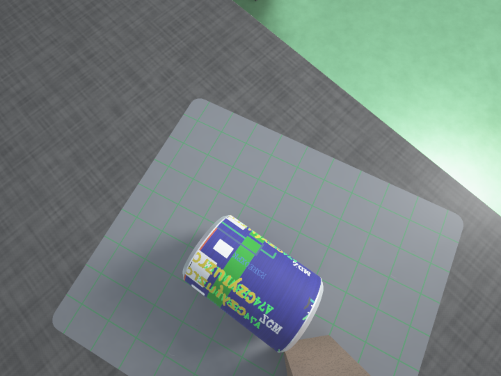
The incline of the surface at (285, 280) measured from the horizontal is 25°.
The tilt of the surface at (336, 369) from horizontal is 90°.
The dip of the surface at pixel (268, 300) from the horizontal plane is 7°.
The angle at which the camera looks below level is 74°.
